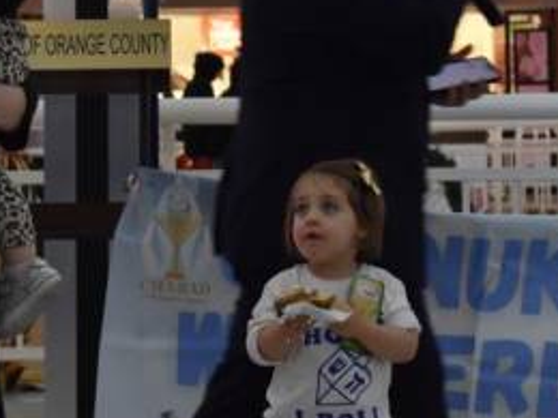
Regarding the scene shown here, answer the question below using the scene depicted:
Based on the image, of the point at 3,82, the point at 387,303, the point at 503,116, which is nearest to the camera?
the point at 3,82

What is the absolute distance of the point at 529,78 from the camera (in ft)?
87.7

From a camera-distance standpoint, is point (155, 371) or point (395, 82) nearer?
point (395, 82)

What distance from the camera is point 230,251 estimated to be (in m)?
4.70

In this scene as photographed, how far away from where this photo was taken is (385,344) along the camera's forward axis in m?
4.32

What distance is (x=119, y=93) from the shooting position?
571 centimetres

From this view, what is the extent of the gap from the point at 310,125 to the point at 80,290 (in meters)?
1.38

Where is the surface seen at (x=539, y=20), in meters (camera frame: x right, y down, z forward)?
(2.69, -1.95, 26.29)

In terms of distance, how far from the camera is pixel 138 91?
5.71 m

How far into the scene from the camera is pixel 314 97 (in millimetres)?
4563

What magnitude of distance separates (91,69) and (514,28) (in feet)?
68.7

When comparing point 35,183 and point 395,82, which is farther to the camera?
point 35,183

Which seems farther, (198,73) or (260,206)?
(198,73)

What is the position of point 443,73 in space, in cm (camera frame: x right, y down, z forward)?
(31, -26, 487)

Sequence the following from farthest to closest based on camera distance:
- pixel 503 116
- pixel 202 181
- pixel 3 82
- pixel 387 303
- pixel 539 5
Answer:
pixel 539 5 > pixel 503 116 > pixel 202 181 > pixel 387 303 > pixel 3 82

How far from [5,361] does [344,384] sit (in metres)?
4.25

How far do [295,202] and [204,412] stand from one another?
1.77 feet

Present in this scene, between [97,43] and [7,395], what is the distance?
113 inches

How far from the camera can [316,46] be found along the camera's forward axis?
454cm

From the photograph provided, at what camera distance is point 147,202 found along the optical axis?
17.8 ft

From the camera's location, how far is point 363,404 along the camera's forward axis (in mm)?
4338

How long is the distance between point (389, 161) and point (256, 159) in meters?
0.24

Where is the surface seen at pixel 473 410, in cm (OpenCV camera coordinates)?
(41, 43, 543)
